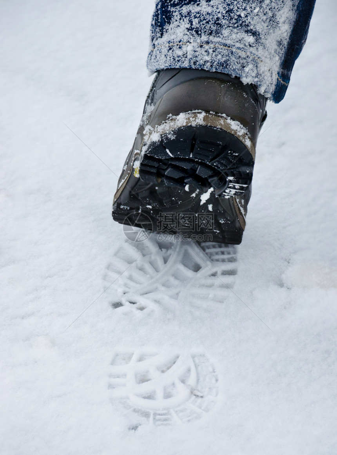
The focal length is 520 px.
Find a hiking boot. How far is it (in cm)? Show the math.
Location: (192, 157)
Opposite edges: (169, 232), (219, 72)
Size in pixels = √((219 - 169)² + (232 - 72)²) = 168 px
Actual size ≈ 13.3 cm
Distance = focal length · actual size / size in pixels = 520 · 13.3 / 168 = 41.2 cm
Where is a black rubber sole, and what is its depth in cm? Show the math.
Location: (189, 186)
Opposite edges: (113, 215), (252, 162)
Size in pixels = √((252 - 113)² + (215 - 162)²) = 149 px
Actual size ≈ 12.4 cm
Distance = focal length · actual size / size in pixels = 520 · 12.4 / 149 = 43.3 cm
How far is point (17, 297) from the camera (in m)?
0.48
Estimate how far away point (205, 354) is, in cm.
45.3
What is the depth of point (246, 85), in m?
0.41
